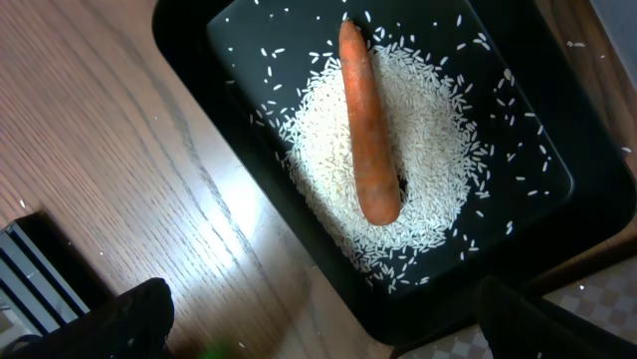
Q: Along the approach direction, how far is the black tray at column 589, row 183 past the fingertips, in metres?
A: ~0.120 metres
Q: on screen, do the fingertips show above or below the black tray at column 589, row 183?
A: Below
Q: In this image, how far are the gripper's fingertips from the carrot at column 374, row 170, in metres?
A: ~0.123 metres
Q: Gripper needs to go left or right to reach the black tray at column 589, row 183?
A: Right
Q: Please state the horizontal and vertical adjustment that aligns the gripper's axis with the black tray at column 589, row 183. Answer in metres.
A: 0.179 metres to the right and 0.024 metres down
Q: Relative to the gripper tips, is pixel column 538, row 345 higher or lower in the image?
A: Lower
